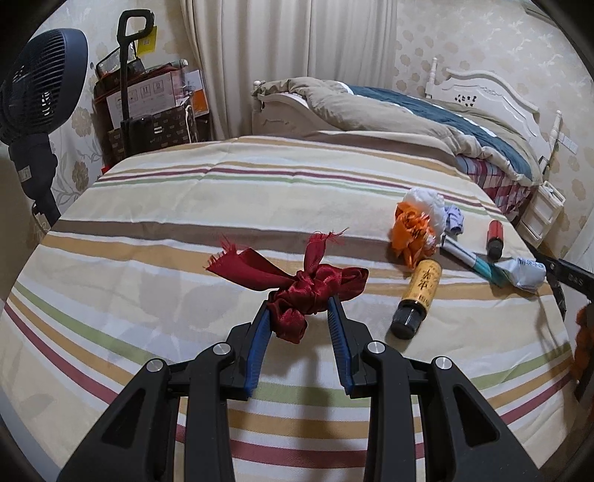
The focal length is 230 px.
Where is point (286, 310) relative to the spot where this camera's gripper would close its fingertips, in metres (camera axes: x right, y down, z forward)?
(-0.006, -0.004, -0.019)

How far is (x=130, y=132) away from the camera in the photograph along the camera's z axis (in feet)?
1.717

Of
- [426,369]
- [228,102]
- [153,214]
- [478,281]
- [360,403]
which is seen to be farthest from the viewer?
[228,102]

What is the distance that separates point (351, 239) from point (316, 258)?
82 millimetres

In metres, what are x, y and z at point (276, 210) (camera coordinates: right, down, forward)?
(-0.023, -0.041, 0.235)

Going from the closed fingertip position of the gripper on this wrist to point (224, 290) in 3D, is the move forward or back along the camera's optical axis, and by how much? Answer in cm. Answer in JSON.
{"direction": "forward", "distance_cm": 3.2}

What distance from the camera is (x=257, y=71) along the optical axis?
1389 millimetres

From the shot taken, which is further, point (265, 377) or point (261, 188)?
point (261, 188)

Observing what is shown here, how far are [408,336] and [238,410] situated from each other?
0.394 feet

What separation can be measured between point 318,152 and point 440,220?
228 millimetres

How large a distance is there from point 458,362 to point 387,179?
0.851ft

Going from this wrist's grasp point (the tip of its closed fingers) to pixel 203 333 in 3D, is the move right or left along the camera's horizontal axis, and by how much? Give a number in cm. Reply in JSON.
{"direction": "left", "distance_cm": 6.4}

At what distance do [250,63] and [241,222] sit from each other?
183.6 centimetres

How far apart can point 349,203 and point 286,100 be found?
89.7cm

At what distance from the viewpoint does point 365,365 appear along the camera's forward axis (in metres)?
0.070

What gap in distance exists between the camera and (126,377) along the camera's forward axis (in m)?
0.103

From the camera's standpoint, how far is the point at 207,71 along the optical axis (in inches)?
47.73

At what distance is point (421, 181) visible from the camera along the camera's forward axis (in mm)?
312

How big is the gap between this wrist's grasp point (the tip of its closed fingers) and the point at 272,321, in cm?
2.5

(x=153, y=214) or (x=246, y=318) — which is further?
(x=153, y=214)

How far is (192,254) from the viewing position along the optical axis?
18.6 centimetres

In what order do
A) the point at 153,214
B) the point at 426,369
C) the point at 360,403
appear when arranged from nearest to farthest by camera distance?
the point at 426,369
the point at 360,403
the point at 153,214

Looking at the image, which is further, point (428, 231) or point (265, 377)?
point (428, 231)

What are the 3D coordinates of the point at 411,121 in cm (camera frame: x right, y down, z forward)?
(28.5, -32.2, 45.6)

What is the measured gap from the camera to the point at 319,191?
265mm

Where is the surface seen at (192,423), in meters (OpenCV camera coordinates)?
(-0.028, 0.046, 0.042)

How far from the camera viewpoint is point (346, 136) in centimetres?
37.7
